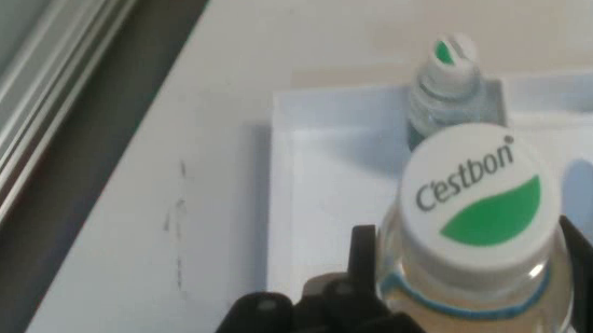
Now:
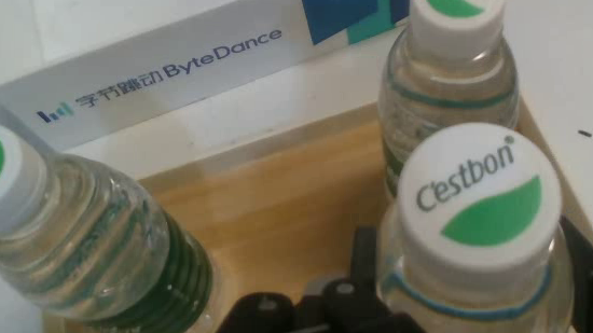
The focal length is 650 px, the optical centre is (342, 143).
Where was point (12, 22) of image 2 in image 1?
[283, 235]
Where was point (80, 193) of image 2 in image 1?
out of view
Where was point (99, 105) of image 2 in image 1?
hidden
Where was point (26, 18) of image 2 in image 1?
[288, 218]
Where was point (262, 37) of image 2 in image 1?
hidden
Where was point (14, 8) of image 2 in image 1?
[285, 217]
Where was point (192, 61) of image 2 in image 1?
hidden
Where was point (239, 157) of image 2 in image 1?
out of view
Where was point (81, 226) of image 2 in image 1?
out of view
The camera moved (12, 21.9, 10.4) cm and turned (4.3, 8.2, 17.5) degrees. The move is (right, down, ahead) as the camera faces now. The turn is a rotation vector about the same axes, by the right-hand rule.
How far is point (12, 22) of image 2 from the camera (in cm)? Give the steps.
Match in image 1: (283, 235)
Lens distortion: small
Without the rotation = (283, 235) rotated by (-4.3, -8.2, -17.5) degrees = (227, 316)
Parallax in y = 316 − 22 = 294 px
Pixels from centre = 316 − 143 = 173 px
Depth = (focal length × move down − pixels from centre × move ahead) / parallax = (650 × 21.9 − 173 × 10.4) / 294 = (14235 − 1799.2) / 294 = 12435.8 / 294 = 42.3 cm
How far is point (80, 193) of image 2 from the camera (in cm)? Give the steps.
Match in image 1: out of view, so can't triangulate
Estimated depth ≈ 23.4 cm
